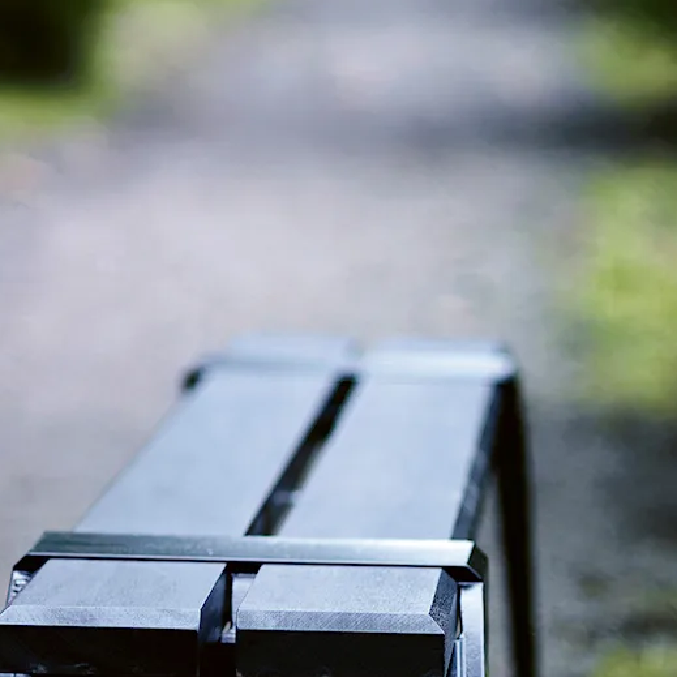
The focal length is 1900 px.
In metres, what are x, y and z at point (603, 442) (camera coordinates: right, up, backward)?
(0.76, -0.30, -5.54)

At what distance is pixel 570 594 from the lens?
4.44 metres

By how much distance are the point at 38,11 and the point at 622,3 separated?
231 inches

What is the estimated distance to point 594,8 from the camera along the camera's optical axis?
1623 cm

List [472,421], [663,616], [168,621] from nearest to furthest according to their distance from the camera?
[168,621] → [472,421] → [663,616]

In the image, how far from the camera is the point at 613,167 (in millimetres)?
9694

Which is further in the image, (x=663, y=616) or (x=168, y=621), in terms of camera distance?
(x=663, y=616)

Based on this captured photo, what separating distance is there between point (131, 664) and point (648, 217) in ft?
21.6

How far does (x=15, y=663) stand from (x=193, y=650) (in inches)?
8.6

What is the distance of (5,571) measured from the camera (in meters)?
4.43

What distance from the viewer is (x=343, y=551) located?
242 cm

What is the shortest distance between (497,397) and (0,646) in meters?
1.38

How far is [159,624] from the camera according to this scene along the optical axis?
2.16 meters

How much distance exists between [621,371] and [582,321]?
62cm

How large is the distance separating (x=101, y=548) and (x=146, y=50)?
37.3 ft

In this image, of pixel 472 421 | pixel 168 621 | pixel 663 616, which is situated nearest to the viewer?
pixel 168 621

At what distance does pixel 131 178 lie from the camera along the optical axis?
934 centimetres

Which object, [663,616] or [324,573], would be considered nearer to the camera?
[324,573]

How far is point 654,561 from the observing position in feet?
15.3

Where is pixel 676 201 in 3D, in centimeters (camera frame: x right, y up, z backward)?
(151, 61, -882)

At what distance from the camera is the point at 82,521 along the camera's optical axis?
2.57 metres

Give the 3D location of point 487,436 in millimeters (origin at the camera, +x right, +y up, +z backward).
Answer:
(245, -163, -3170)
